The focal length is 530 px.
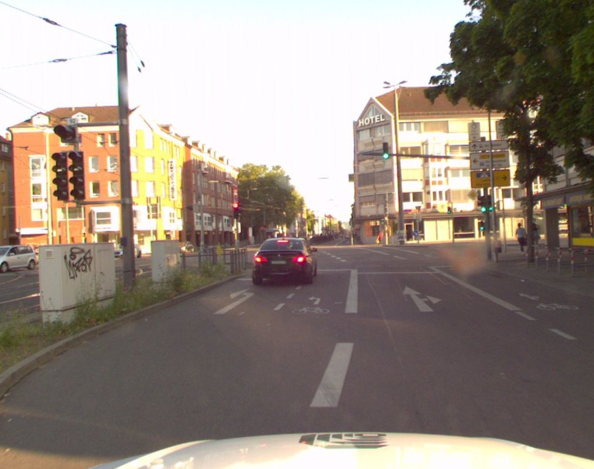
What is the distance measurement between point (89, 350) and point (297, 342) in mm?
2967

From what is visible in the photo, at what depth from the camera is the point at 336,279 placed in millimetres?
18016

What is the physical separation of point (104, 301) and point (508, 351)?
7004 mm

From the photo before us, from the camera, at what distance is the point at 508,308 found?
10.8 m

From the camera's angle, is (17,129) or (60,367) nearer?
(60,367)

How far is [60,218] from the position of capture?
71920 millimetres

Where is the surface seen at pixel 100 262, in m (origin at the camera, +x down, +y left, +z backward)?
(0.52, 3.72, -10.57)

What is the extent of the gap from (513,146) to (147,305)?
53.2ft

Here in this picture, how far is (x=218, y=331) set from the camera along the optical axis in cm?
901

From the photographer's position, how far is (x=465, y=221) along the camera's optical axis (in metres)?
74.6

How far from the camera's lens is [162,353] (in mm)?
7543

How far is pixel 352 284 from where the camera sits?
16.4m

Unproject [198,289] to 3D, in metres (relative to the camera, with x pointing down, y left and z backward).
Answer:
(1.46, 2.59, -14.66)

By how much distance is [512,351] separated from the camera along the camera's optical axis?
268 inches

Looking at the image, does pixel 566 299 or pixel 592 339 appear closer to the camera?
pixel 592 339

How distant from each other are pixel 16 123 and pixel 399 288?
7089 centimetres

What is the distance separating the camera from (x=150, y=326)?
9694 mm

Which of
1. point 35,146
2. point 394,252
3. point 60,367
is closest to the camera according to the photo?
point 60,367

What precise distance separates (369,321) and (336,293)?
4562mm

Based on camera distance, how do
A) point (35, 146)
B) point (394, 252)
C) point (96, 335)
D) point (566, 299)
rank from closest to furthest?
point (96, 335) → point (566, 299) → point (394, 252) → point (35, 146)

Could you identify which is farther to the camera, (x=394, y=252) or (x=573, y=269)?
(x=394, y=252)

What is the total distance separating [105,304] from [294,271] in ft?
25.5

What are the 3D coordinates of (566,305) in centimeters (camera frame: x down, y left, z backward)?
(148, -571, -1081)
